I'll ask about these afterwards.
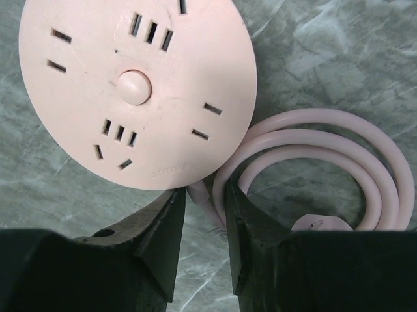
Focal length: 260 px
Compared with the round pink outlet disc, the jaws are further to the right in the image.
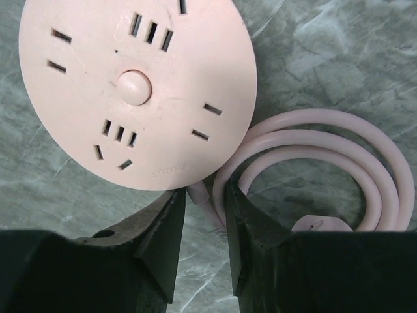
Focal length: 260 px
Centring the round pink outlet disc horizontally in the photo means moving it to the right.
